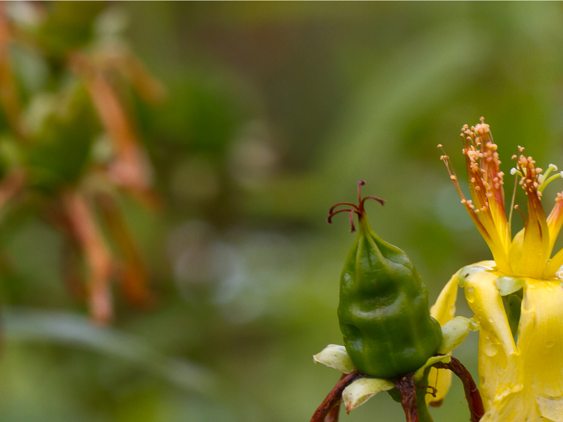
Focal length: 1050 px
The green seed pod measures 9mm across.
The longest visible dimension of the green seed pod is 21mm.
